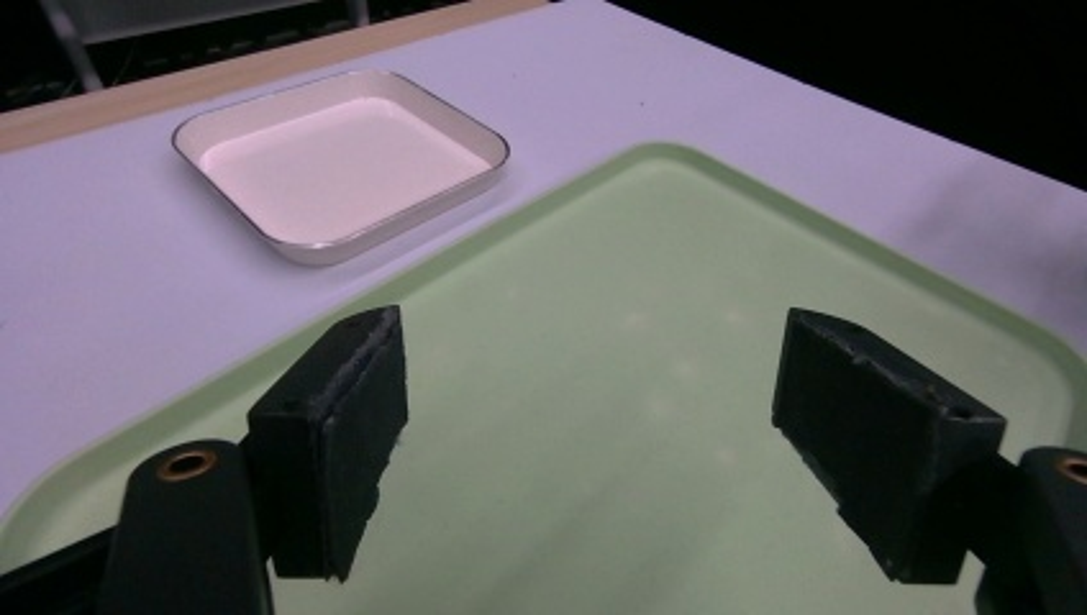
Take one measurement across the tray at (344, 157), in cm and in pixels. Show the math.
True size ≈ 15.5 cm
Opposite edges: (230, 199), (486, 126)
Size in pixels = √((486 - 230)² + (199 - 126)²) = 266 px
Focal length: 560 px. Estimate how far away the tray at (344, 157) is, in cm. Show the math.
Distance from the camera = focal length · true size / size in pixels = 560 · 15.5 / 266 = 32.6 cm
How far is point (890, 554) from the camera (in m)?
0.071
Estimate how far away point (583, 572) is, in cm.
18.8
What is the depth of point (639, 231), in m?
0.316
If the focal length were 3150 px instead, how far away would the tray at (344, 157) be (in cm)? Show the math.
Distance from the camera = focal length · true size / size in pixels = 3150 · 15.5 / 266 = 183.6 cm
